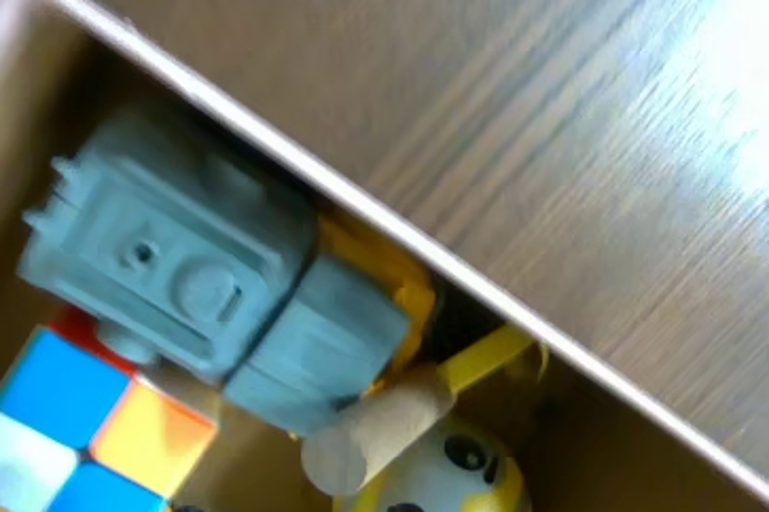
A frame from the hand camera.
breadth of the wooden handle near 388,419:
0.014 m
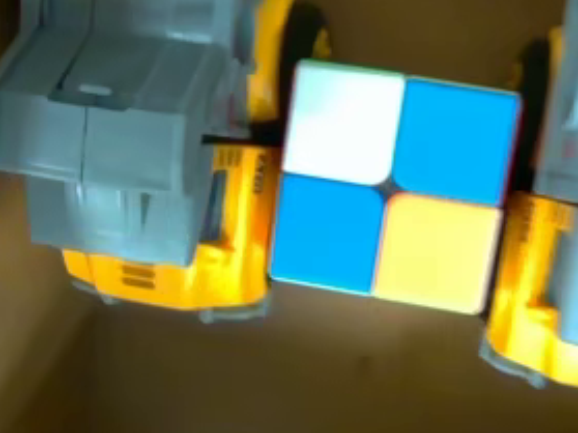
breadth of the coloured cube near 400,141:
0.049 m
